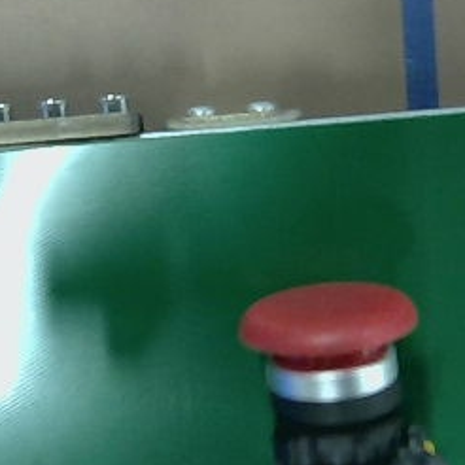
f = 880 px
How long is the red button @ x=320, y=326, measured along its longest visible side (centimetres)?
=> 4.3 centimetres or so.
